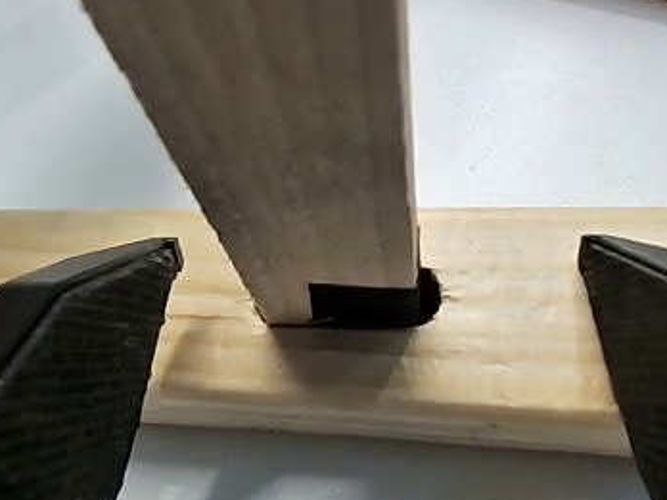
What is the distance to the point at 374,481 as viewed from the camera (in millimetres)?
107

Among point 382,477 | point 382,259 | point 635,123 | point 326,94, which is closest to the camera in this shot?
point 326,94

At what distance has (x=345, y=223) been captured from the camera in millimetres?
76

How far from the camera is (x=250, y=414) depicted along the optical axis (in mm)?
105

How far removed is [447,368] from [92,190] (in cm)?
10.4

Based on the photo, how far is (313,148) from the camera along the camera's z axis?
0.205 feet

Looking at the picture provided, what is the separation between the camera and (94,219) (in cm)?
12.3

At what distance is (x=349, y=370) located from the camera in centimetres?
9.8

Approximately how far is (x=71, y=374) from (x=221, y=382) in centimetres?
3.5

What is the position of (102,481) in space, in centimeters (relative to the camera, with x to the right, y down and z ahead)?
(-3.0, 3.0, 7.8)

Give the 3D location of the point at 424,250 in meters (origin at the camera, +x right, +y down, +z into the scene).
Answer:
(0.017, 0.000, 0.106)

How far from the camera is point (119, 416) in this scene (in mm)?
82

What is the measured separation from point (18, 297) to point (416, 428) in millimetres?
63

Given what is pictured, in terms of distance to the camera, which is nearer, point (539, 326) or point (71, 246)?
point (539, 326)

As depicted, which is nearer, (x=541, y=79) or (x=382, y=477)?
(x=382, y=477)

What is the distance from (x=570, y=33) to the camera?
0.487 feet

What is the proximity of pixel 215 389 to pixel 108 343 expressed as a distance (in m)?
0.03
